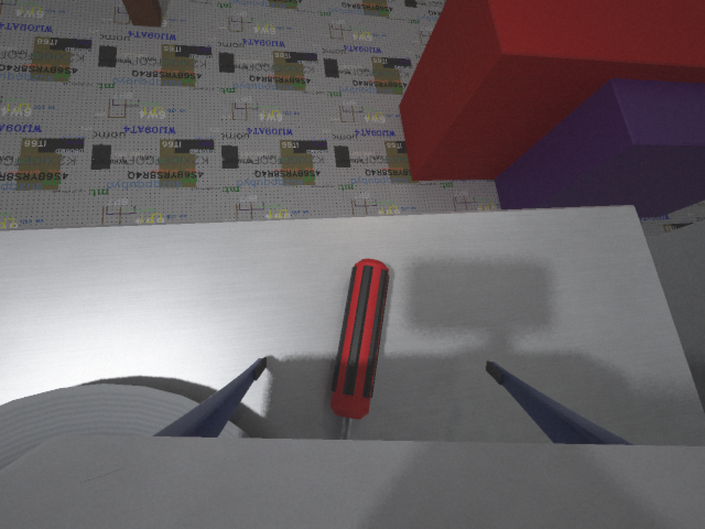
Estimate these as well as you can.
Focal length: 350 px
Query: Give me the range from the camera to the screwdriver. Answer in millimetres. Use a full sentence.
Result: Looking through the camera, the screwdriver is about 167 mm away.
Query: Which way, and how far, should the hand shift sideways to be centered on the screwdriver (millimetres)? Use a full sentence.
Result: The sideways correction needed to align the end effector with the screwdriver is 8 mm to the left.
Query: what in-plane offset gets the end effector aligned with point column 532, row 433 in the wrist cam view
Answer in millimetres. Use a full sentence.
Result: The horizontal and vertical correction to target point column 532, row 433 is 87 mm to the right and 45 mm down.
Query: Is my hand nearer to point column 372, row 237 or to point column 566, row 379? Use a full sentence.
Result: For point column 372, row 237 versus point column 566, row 379, the item nearer the tool tip is point column 372, row 237.
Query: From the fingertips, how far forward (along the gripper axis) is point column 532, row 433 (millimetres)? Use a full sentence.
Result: Projected onto the approach axis, the distance from the fingertips to point column 532, row 433 comes to 19 mm.
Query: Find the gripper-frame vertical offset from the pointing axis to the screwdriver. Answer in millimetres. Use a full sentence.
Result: The end-effector-frame vertical offset from the gripper line to the screwdriver comes out to 11 mm up.
